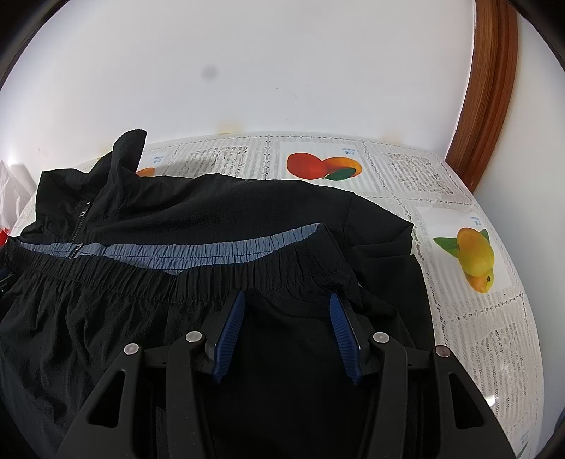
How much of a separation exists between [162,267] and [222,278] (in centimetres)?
4.7

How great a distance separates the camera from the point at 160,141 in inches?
10.85

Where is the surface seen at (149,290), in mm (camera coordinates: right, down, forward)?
(-89, 34, 120)

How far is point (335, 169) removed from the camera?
0.709 ft

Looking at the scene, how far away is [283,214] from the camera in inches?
5.99

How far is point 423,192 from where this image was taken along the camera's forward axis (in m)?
0.195

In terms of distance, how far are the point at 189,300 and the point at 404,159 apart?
11.03 inches

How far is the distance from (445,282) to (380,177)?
0.128 m

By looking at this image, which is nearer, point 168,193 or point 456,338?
point 456,338

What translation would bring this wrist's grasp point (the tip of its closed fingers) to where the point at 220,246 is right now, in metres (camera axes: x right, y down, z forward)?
(-0.044, -0.032, 0.011)

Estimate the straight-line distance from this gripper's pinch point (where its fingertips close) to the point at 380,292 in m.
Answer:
0.056

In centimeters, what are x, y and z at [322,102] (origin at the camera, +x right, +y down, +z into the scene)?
(4.8, -17.3, 23.4)

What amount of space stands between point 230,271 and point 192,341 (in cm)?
6.3

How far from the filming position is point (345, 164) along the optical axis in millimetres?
222

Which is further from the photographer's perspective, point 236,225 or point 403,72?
point 403,72

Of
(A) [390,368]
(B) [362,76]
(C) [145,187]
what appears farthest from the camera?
(B) [362,76]

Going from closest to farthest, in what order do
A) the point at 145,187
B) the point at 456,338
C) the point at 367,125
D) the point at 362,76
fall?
the point at 456,338 < the point at 145,187 < the point at 362,76 < the point at 367,125

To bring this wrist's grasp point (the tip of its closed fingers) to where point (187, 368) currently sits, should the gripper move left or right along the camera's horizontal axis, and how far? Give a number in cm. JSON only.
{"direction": "left", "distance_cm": 3.2}

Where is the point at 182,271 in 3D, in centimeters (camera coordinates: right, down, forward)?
(-6.6, 2.1, 12.9)

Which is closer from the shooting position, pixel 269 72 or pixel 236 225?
pixel 236 225

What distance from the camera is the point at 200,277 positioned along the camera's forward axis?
126 mm

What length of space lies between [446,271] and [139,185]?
272 millimetres

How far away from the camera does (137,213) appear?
159mm

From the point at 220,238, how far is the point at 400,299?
12.2 cm

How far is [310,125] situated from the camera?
265 mm

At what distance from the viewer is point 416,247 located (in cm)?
15.1

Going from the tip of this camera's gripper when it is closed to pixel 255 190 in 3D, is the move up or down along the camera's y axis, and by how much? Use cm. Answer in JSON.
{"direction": "up", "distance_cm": 7.2}
